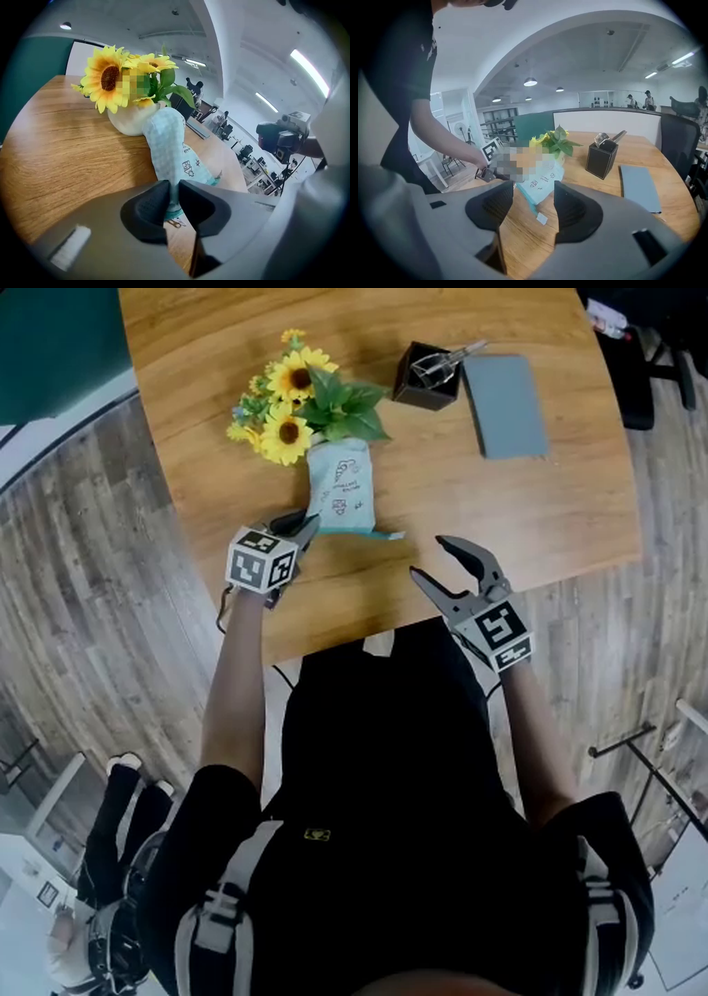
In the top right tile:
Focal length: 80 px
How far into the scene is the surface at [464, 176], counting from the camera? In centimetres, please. About 153.6cm
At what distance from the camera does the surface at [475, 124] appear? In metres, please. About 2.413m
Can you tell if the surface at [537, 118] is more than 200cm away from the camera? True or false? False
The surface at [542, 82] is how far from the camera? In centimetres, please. About 409.1cm
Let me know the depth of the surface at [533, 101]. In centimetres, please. About 506.6cm
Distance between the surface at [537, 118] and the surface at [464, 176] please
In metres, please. About 2.107m
